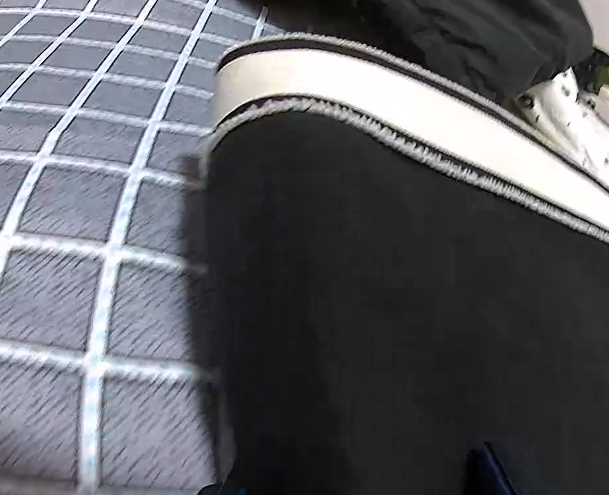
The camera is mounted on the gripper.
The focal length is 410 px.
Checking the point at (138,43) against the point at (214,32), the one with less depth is the point at (138,43).
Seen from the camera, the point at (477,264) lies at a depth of 13 cm.
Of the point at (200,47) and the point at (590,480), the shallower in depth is the point at (590,480).
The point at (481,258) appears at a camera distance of 14 cm.
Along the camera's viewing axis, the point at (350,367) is 9 cm out.
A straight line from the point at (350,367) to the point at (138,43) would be 24 cm long.
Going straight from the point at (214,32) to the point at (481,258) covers 23 cm.
